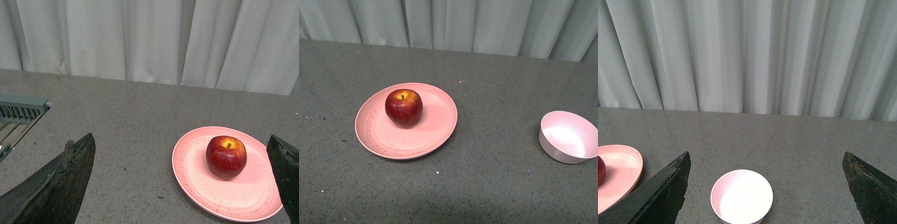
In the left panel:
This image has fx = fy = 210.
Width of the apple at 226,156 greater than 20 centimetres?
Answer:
no
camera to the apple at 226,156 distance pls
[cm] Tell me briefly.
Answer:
Close to 37.8 centimetres.
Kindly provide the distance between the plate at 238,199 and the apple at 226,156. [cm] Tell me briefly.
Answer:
roughly 8.2 centimetres
